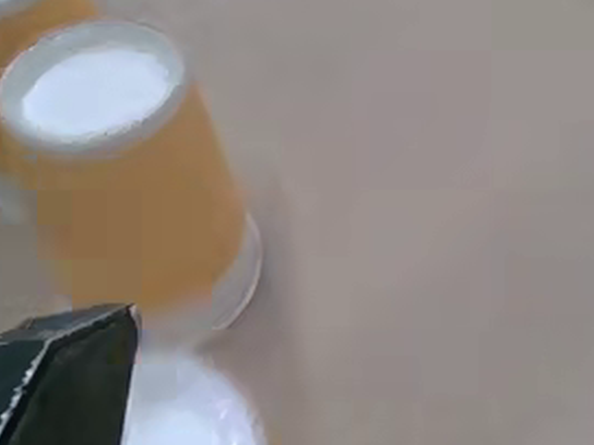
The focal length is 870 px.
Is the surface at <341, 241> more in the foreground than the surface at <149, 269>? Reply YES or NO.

NO

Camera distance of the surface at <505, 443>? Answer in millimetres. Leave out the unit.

253

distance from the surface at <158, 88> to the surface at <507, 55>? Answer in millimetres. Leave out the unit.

185

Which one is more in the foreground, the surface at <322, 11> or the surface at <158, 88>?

surface at <158, 88>

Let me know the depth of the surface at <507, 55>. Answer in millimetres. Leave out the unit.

375

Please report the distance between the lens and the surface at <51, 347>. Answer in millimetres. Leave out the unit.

77

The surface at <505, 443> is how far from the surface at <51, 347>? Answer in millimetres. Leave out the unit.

203

